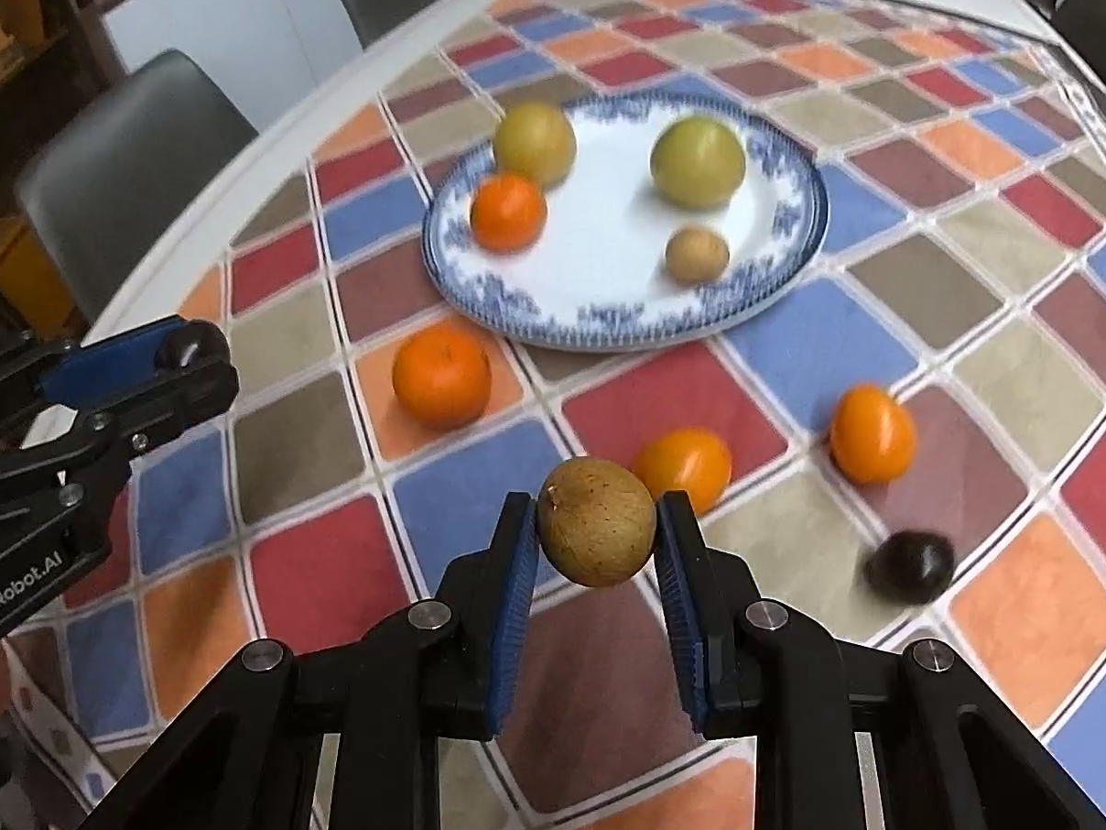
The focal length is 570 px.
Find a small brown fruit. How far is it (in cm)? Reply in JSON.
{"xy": [594, 509], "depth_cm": 10.4}
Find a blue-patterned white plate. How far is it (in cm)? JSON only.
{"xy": [589, 286], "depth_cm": 26.4}
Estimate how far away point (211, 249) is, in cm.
35.0
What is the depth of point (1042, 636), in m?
0.139
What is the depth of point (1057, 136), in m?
0.323
